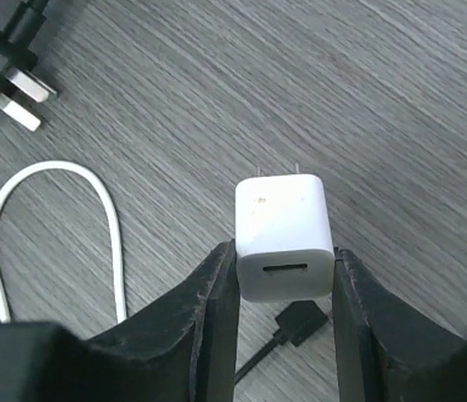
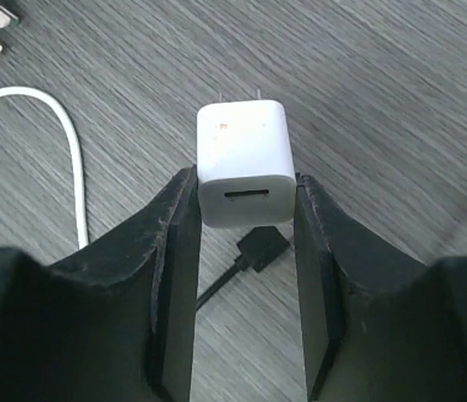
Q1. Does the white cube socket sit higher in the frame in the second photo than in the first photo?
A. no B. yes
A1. B.

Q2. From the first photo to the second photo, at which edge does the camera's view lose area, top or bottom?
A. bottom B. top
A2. B.

